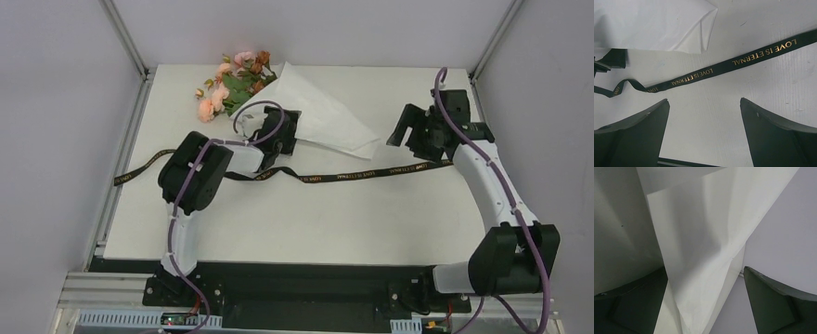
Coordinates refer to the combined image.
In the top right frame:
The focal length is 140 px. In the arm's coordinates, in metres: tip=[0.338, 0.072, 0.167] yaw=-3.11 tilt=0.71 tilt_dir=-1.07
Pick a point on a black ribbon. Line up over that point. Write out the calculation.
Black ribbon: pixel (709, 72)
Spot straight below the gripper: (732, 75)
Gap right in the image ≈ -0.051 m
Gap up in the image ≈ 0.005 m
Image right, in the arm's axes = (cos(yaw), sin(yaw)) = (cos(-3.11), sin(-3.11)) = (-1.000, -0.032)
Image up, in the arm's axes = (-sin(yaw), cos(yaw)) = (0.032, -1.000)
Move = gap right × image right + gap up × image up = -0.051 × (-1.000, -0.032) + 0.005 × (0.032, -1.000) = (0.051, -0.003) m
Goal = tip + move = (0.338, 0.072) + (0.051, -0.003) = (0.389, 0.069) m
Distance to move = √(0.051² + (-0.003)²) = 0.051 m
Already lined up (within 0.02 m)? 0.051 ≥ 0.02, so no
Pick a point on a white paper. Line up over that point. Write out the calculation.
White paper: pixel (653, 24)
Spot straight below the gripper: (732, 75)
Gap right in the image ≈ -0.188 m
Gap up in the image ≈ 0.113 m
Image right, in the arm's axes = (cos(yaw), sin(yaw)) = (cos(-3.11), sin(-3.11)) = (-1.000, -0.032)
Image up, in the arm's axes = (-sin(yaw), cos(yaw)) = (0.032, -1.000)
Move = gap right × image right + gap up × image up = -0.188 × (-1.000, -0.032) + 0.113 × (0.032, -1.000) = (0.192, -0.107) m
Goal = tip + move = (0.338, 0.072) + (0.192, -0.107) = (0.530, -0.035) m
Distance to move = √(0.192² + (-0.107)²) = 0.220 m
Already lined up (within 0.02 m)? 0.220 ≥ 0.02, so no
